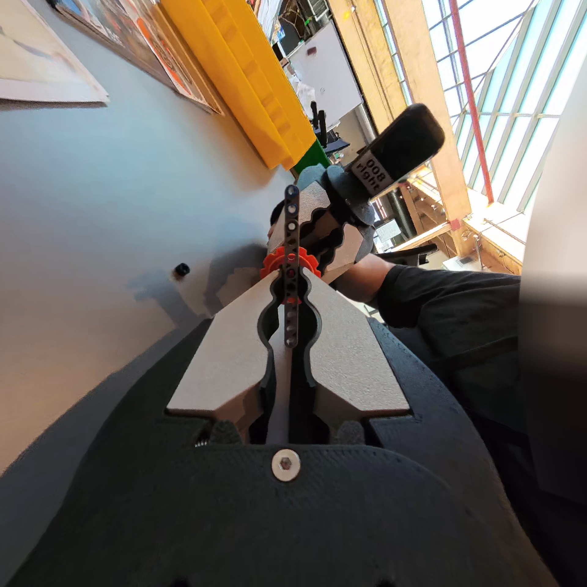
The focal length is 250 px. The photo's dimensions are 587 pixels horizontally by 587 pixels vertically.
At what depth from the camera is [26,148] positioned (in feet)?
0.354

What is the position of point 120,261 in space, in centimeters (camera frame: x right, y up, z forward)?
(-8.7, 1.6, 12.4)

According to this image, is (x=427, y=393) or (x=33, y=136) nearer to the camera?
(x=427, y=393)

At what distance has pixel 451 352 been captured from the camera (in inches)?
12.16

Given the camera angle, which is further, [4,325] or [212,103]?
[212,103]

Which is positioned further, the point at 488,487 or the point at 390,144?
the point at 390,144

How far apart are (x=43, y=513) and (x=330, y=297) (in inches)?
4.41

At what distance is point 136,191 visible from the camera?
0.505 ft

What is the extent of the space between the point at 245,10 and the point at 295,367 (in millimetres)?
483

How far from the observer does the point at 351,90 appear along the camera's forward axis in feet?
10.479

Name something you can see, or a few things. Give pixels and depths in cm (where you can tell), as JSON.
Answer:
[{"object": "orange wheel", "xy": [274, 265]}, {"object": "light grey holed beam", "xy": [292, 251], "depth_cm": 13.2}]

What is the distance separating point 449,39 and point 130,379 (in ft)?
24.892

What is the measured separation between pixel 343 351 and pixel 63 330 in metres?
0.102

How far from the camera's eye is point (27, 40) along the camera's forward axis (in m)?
0.131

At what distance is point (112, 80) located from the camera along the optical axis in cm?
18.1

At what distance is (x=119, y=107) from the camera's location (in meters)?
0.175

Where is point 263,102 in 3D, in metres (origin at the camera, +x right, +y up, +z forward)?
(-0.050, 0.319, 0.411)

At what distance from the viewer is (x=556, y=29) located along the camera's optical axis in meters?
3.999
